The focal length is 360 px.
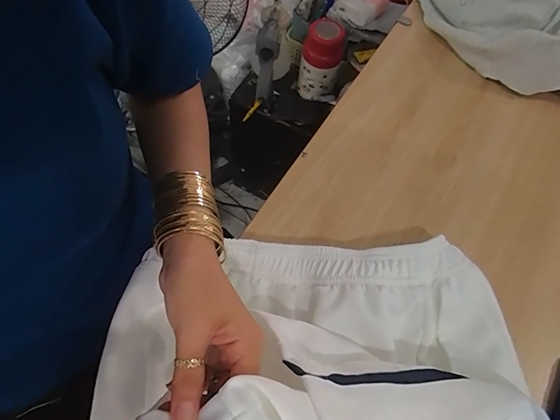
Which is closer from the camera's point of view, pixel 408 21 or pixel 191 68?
pixel 191 68

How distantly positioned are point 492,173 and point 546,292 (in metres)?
0.166

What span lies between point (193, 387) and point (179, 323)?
0.126 ft

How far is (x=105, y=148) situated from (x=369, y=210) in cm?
31.8

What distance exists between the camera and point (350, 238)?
42.5cm

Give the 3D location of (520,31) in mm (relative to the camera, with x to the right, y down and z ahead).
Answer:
(324, -240, 488)

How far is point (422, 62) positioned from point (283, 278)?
44.4cm

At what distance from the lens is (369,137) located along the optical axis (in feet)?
1.673

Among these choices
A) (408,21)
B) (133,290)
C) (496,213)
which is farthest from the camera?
(408,21)

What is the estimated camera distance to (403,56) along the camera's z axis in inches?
24.09

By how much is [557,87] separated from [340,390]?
55.1cm

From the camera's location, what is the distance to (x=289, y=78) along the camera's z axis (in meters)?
1.050

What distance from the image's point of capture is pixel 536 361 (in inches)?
14.65

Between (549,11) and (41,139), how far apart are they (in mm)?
652

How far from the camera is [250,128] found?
3.787ft

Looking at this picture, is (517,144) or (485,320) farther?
(517,144)

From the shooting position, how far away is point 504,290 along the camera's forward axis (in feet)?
1.357

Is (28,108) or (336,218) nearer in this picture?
(28,108)

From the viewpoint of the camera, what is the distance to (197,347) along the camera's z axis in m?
0.224

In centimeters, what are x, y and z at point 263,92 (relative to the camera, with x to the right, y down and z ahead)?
(-4.5, -31.4, 97.1)

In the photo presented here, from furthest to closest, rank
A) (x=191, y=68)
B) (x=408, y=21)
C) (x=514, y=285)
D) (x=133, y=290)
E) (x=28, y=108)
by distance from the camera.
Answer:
1. (x=408, y=21)
2. (x=514, y=285)
3. (x=133, y=290)
4. (x=191, y=68)
5. (x=28, y=108)

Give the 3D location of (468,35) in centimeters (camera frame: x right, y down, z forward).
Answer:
(28.8, -26.5, 55.2)

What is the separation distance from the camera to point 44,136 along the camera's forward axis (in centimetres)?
18.8
